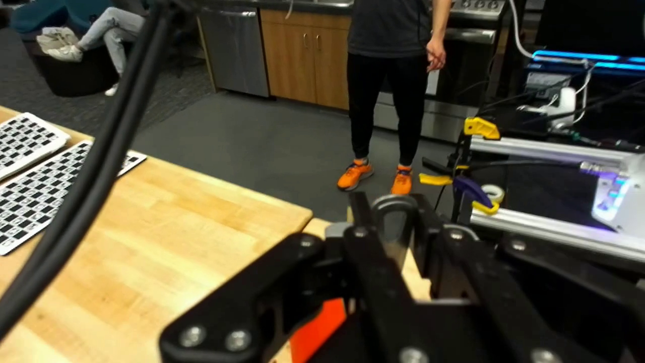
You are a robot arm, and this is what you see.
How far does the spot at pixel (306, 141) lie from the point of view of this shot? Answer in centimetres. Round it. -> I'd estimate 273 cm.
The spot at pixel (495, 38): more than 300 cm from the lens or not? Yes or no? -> No.
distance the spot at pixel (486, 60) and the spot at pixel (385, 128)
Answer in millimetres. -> Roughly 845 mm.
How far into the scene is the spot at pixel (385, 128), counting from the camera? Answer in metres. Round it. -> Its depth is about 2.75 m.
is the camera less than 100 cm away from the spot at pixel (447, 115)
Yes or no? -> No.
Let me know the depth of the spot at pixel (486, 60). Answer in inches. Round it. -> Maybe 83 in.
